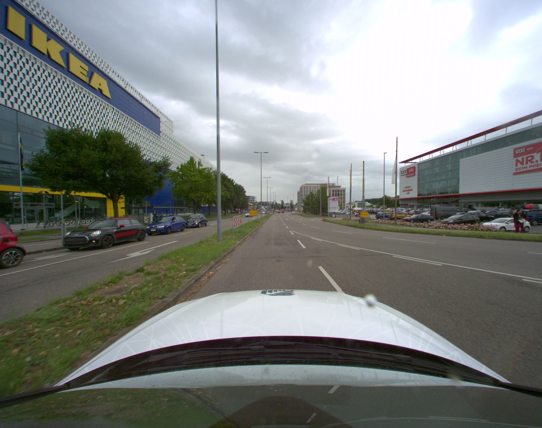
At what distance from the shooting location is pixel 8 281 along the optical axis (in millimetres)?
4914

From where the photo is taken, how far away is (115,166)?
65.1ft

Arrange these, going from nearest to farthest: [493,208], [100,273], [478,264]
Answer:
[100,273]
[478,264]
[493,208]

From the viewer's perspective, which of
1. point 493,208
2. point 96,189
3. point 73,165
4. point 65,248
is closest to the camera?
point 65,248

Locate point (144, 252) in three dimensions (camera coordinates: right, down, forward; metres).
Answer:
(-5.29, 1.59, 8.23)

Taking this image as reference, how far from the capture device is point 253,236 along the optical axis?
1336 cm

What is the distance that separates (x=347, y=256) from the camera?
24.0 ft

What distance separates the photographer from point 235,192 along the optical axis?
77.9m

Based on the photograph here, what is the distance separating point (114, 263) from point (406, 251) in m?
10.5

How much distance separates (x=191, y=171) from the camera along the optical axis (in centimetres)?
4663

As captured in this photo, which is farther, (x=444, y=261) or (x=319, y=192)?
(x=319, y=192)

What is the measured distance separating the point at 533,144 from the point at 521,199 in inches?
614

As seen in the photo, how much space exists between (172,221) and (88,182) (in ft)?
29.8

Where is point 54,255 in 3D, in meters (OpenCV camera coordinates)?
(-9.30, 1.76, 8.54)

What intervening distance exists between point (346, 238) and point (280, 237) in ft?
13.6

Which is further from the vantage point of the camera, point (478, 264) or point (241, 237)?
point (241, 237)

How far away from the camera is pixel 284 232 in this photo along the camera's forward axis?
54.0 feet

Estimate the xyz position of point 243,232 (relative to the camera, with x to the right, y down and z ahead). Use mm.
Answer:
(-2113, 1293, 13648)

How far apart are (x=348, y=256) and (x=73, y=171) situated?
24034 mm

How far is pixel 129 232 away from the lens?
11.1m

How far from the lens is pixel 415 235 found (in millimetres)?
14308

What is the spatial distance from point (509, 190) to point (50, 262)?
93112mm

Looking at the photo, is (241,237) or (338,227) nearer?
(241,237)
